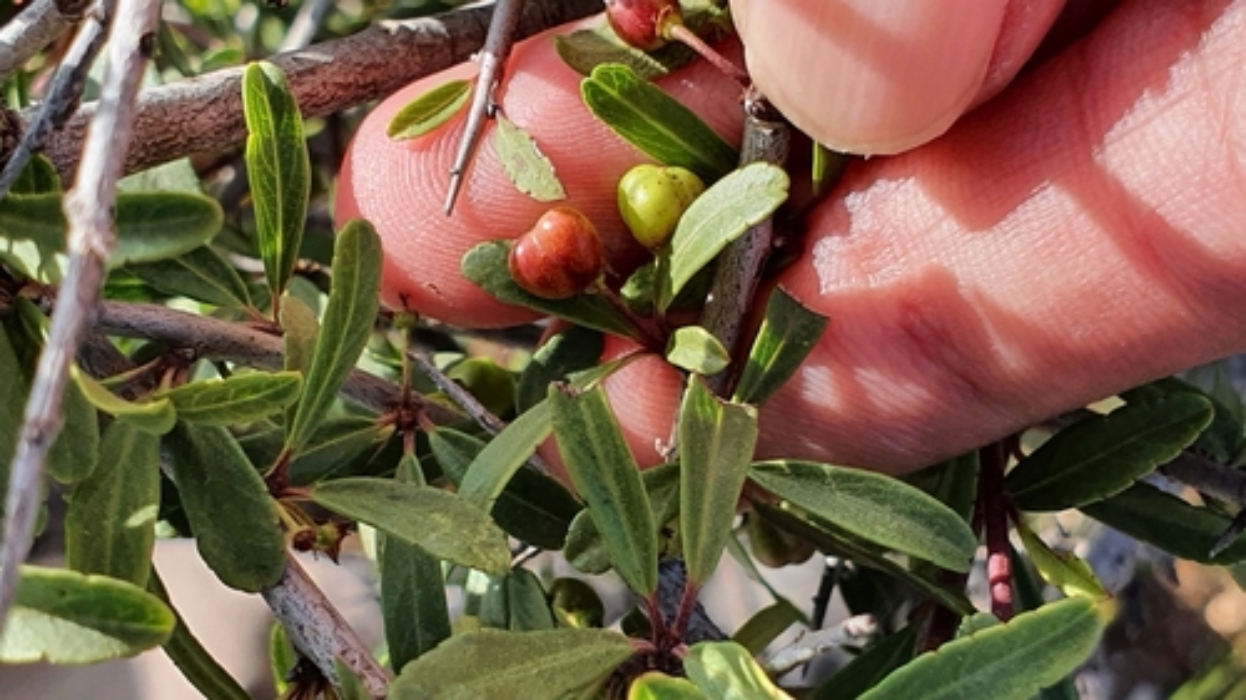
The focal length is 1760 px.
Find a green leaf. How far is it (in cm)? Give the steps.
Pixel: (275, 170)
Edge pixels: (267, 63), (285, 290)
Span in the image = sqrt((285 - 267)**2 + (290 - 63)**2) = 228 px
Actual span ~ 1.3 cm
Depth = focal length * actual span / span in the image = 1760 * 1.3 / 228 = 10.0 cm
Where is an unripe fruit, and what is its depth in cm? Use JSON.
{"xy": [556, 255], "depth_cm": 10.6}
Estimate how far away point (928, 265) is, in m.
0.119
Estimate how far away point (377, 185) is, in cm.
12.9
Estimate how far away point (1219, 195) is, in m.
0.105
